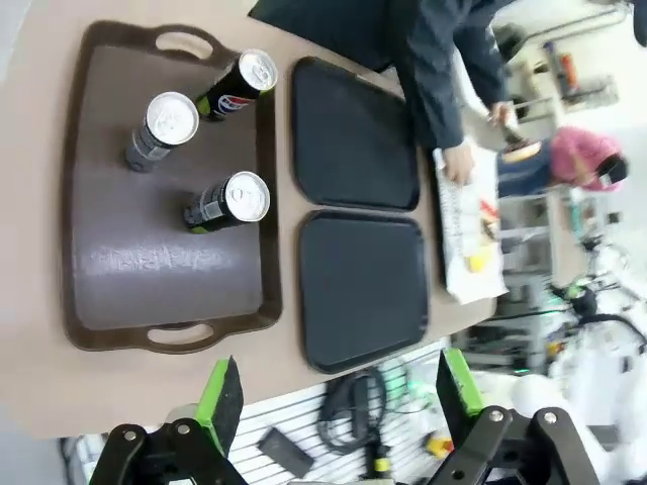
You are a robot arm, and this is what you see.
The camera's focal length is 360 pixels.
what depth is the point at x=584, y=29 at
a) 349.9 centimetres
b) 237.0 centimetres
b) 237.0 centimetres
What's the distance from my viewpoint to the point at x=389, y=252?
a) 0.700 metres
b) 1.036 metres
a) 0.700 metres
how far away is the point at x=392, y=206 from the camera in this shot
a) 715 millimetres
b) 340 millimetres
a) 715 millimetres
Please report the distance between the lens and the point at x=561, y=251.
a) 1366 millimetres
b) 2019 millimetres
b) 2019 millimetres
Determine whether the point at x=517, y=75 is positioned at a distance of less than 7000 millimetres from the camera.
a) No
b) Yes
b) Yes
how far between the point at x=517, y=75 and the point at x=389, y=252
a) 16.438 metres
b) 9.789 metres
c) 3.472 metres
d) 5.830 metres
c) 3.472 metres
